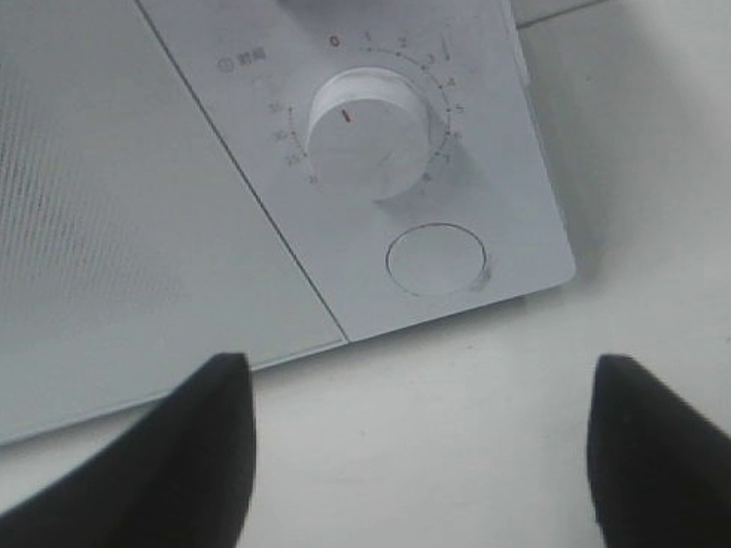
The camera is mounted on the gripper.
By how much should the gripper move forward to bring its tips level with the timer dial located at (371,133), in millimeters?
approximately 107 millimeters
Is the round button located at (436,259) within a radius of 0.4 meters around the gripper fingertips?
yes
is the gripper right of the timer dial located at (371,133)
yes
